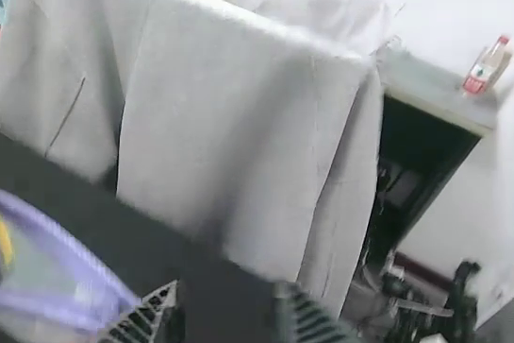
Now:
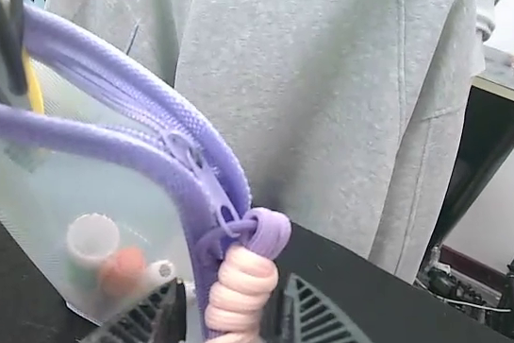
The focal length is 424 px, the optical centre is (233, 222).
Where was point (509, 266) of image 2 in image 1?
[456, 272]
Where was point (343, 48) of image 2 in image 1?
[267, 118]
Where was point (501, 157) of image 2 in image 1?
[448, 172]
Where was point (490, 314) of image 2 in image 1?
[435, 318]
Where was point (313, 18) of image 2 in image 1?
[241, 91]
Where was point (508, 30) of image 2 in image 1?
[459, 51]
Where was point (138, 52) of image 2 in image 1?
[85, 101]
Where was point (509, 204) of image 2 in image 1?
[456, 215]
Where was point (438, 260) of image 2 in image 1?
[392, 265]
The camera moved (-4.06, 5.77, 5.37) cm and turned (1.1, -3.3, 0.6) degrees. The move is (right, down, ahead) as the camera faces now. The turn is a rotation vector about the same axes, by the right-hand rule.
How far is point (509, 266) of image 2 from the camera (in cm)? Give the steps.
In image 1: (456, 272)
Lens distortion: small
Corrected for the turn = (456, 272) rotated by (-1.1, 3.3, -0.6) degrees = (489, 280)
Disparity in x = 489 − 509 = -20 px
Pixels from centre = 489 − 233 = 256 px
Depth = (focal length × move right − pixels from centre × move ahead) ÷ disparity = (424 × (-4.06) − 256 × 5.37) ÷ (-20) = (-1721.44 − 1374.72) ÷ (-20) = -3096.16 ÷ (-20) = 154.8 cm
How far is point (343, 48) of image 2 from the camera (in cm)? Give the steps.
In image 1: (267, 118)
Lens distortion: small
Corrected for the turn = (267, 118) rotated by (-1.1, 3.3, -0.6) degrees = (290, 125)
Disparity in y = 125 − 48 = 77 px
Pixels from centre = 125 − 222 = -97 px
Depth = (focal length × move down − pixels from centre × move ahead) ÷ disparity = (424 × 5.77 − (-97) × 5.37) ÷ 77 = (2446.48 − (-520.89)) ÷ 77 = 2967.37 ÷ 77 = 38.5 cm
